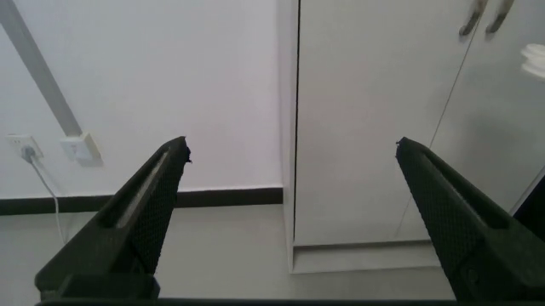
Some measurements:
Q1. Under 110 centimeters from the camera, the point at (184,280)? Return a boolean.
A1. True

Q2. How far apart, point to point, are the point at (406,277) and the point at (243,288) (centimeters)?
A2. 36.4 centimeters

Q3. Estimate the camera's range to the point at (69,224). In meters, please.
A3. 0.713 meters

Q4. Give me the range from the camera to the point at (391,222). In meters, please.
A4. 0.520 meters

